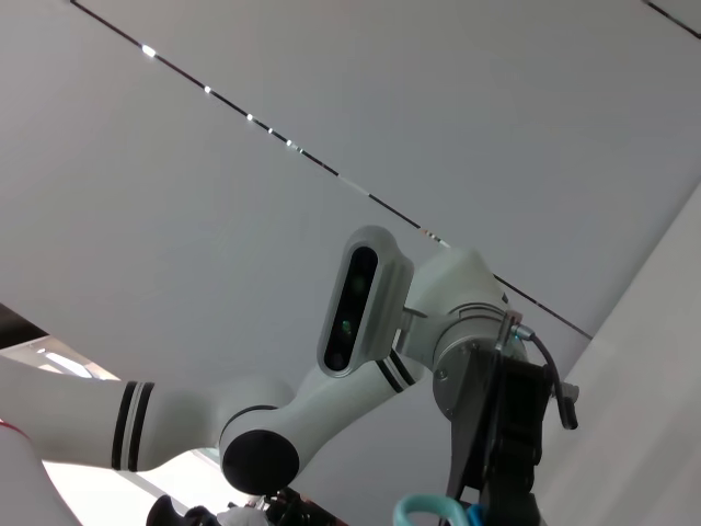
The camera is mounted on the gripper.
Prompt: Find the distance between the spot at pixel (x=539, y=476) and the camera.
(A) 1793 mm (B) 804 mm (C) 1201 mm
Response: B

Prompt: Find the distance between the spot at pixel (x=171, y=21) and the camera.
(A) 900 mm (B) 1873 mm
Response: A

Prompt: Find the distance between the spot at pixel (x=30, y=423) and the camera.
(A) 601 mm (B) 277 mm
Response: A

